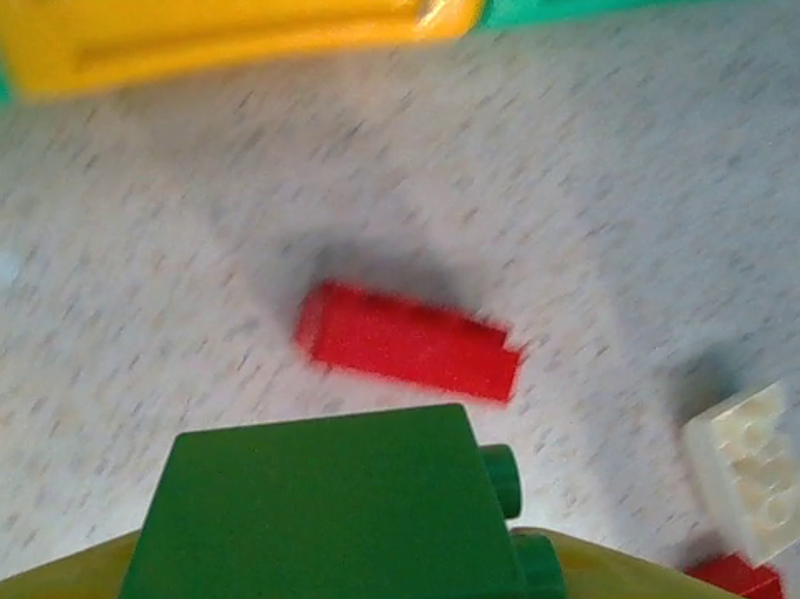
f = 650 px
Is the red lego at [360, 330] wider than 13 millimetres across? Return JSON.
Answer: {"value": true}
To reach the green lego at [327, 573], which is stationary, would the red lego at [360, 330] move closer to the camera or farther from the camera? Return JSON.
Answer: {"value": "closer"}
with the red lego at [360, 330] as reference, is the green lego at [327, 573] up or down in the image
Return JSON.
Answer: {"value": "down"}
